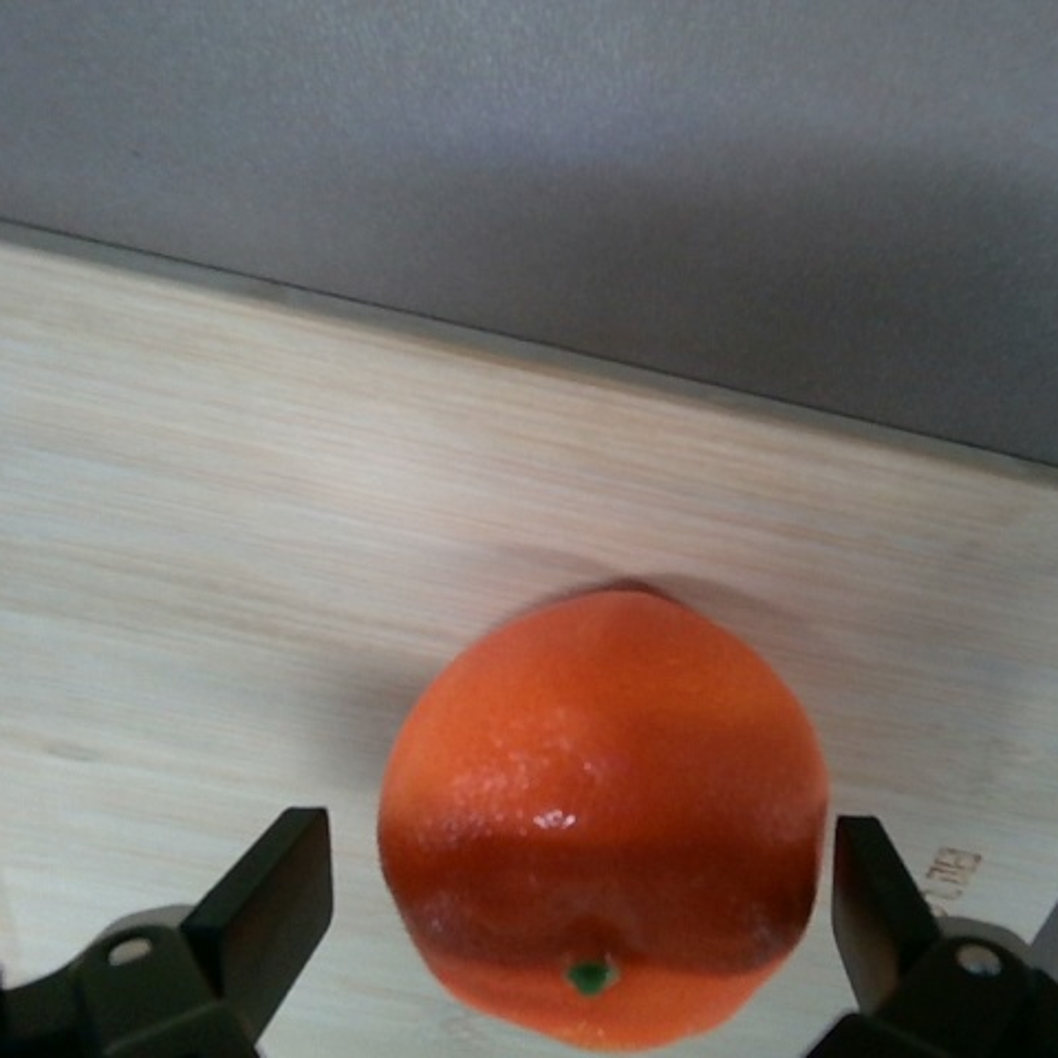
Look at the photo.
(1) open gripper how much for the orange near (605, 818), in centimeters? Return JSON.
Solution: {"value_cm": 7.2}
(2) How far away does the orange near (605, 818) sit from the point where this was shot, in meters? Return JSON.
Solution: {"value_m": 0.121}
